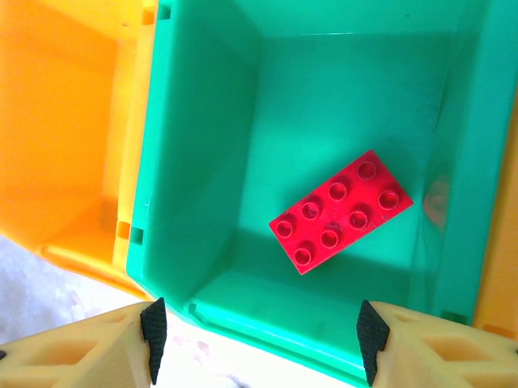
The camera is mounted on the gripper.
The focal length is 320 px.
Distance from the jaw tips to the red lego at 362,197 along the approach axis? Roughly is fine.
6 centimetres
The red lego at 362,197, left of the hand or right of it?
right
